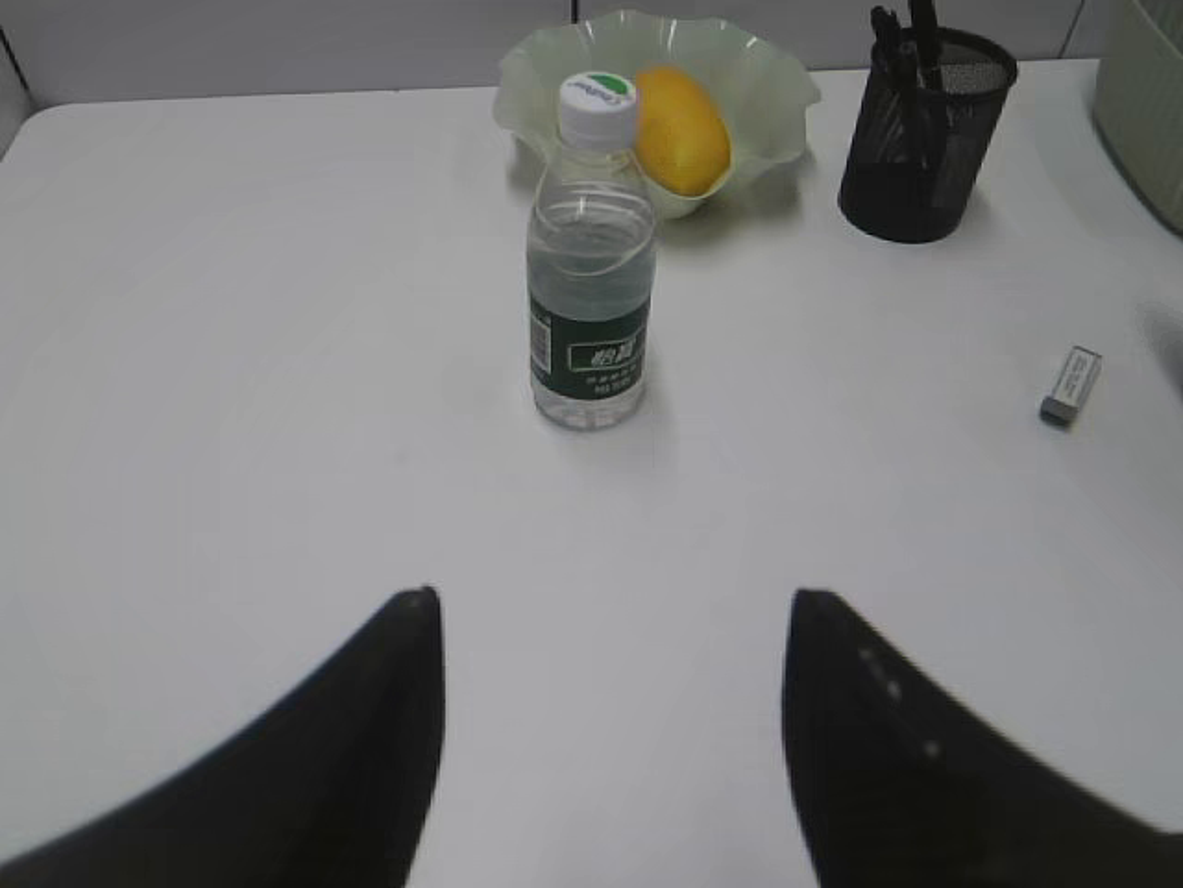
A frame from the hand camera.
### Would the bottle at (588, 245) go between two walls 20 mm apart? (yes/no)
No

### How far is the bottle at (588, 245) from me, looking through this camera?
38.2 cm from the camera.

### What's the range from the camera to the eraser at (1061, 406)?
It's roughly 46.6 cm from the lens.

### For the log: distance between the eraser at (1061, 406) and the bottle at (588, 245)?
The distance is about 26.3 cm.

